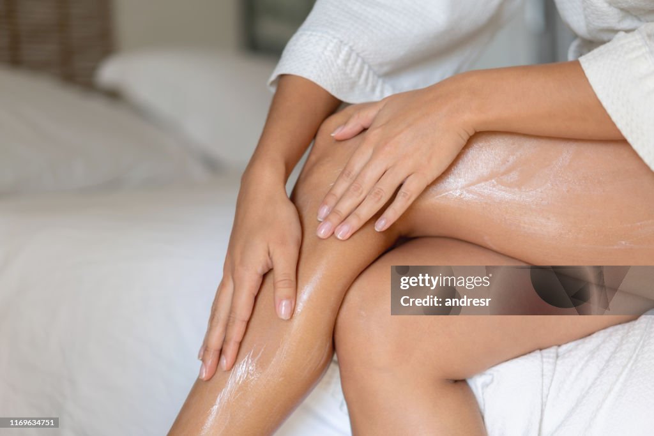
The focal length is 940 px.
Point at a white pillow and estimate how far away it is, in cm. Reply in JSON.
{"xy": [197, 96], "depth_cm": 208.9}
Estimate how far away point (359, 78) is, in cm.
111.0
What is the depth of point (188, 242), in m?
1.112
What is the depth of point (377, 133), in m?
0.938
